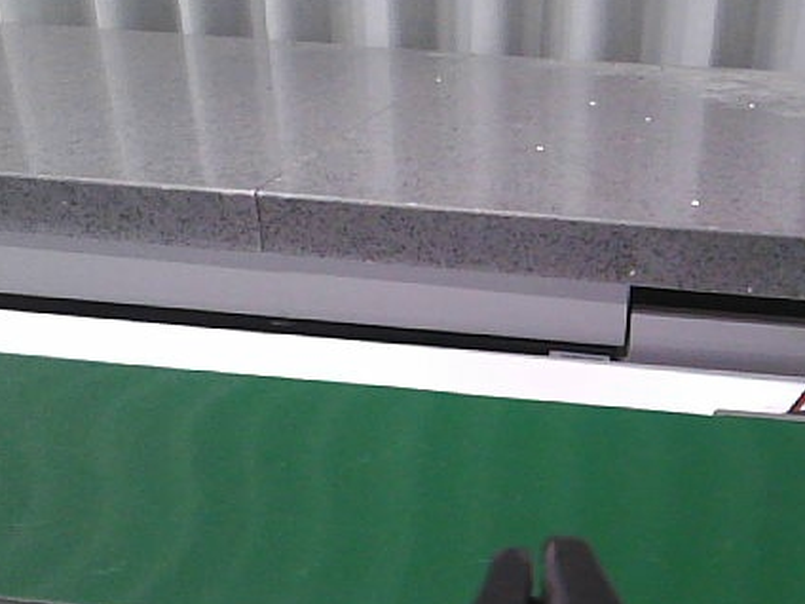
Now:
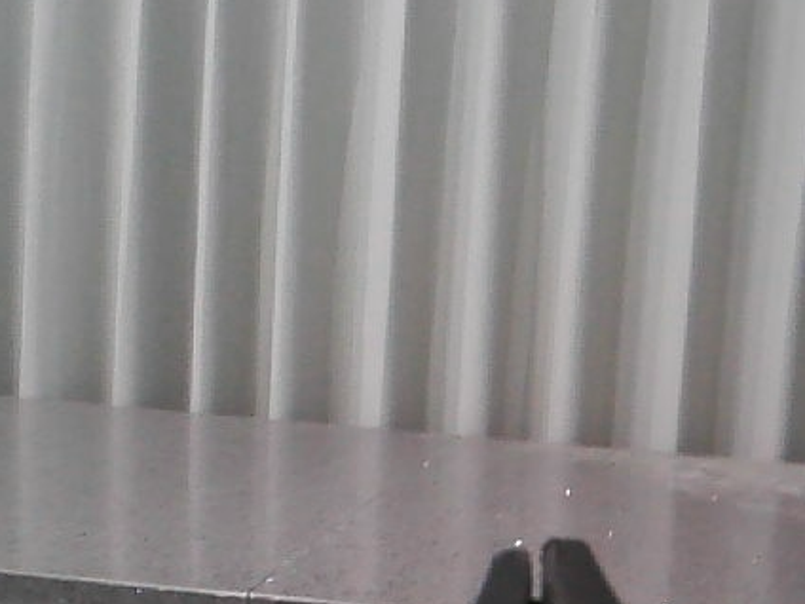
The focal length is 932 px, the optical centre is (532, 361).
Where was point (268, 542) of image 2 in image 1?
[274, 148]
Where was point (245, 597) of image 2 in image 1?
[253, 195]
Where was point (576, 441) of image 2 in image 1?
[600, 58]
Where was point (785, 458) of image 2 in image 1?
out of view
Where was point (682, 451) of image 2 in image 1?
[716, 64]
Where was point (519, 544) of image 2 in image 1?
[540, 149]
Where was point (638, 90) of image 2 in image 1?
out of view
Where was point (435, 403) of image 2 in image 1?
[446, 14]
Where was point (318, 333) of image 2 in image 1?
out of view
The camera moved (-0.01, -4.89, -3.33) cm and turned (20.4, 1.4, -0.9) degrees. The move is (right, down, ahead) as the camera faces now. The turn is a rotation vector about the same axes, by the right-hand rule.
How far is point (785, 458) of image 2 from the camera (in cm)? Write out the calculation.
Same point in image 1: out of view, so can't triangulate
Depth by eye: about 108.3 cm
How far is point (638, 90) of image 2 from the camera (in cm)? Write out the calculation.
Same point in image 1: out of view, so can't triangulate
Depth by eye: about 103.4 cm
